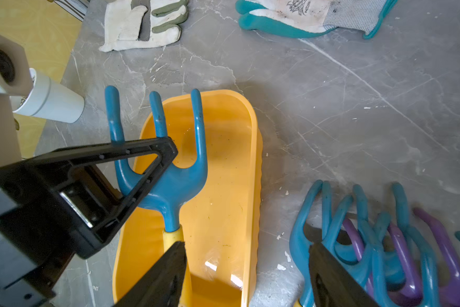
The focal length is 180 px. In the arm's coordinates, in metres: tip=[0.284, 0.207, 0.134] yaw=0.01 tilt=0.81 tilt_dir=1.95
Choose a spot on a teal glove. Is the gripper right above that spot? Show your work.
Teal glove: pixel (288, 14)
Going straight down, the gripper lands at: (282, 225)
Offset right in the picture: about 0.027 m
Offset up in the picture: about 0.273 m
Picture right, in the arm's axes = (cos(yaw), sin(yaw)) = (cos(0.01), sin(0.01)) = (1.000, 0.010)
Picture up, in the arm's axes = (-sin(yaw), cos(yaw)) = (-0.010, 1.000)
Move = offset right * picture right + offset up * picture up = 0.027 * (1.000, 0.010) + 0.273 * (-0.010, 1.000) = (0.024, 0.273) m
Target = tip + move = (0.284, 0.207) + (0.024, 0.273) = (0.308, 0.480) m
Distance to move = sqrt(0.024^2 + 0.273^2) = 0.274 m
Lined up (within 0.02 m)? 0.274 >= 0.02, so no
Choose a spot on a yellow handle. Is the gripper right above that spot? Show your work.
Yellow handle: pixel (174, 235)
Going straight down, the gripper lands at: (282, 225)
Offset right in the picture: about -0.081 m
Offset up in the picture: about -0.003 m
Picture right, in the arm's axes = (cos(yaw), sin(yaw)) = (cos(0.01), sin(0.01)) = (1.000, 0.010)
Picture up, in the arm's axes = (-sin(yaw), cos(yaw)) = (-0.010, 1.000)
Move = offset right * picture right + offset up * picture up = -0.081 * (1.000, 0.010) + (-0.003) * (-0.010, 1.000) = (-0.081, -0.004) m
Target = tip + move = (0.284, 0.207) + (-0.081, -0.004) = (0.203, 0.203) m
Distance to move = sqrt((-0.081)^2 + (-0.004)^2) = 0.081 m
Lined up (within 0.02 m)? 0.081 >= 0.02, so no
